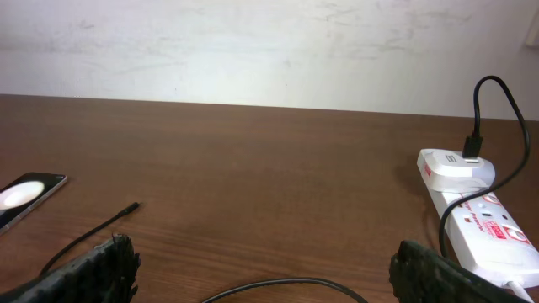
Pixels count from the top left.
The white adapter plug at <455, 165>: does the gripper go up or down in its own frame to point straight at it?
down

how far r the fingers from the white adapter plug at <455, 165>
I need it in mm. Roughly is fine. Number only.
315

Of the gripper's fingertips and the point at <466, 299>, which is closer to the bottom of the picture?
the point at <466, 299>

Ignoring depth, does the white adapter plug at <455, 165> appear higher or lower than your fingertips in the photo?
higher

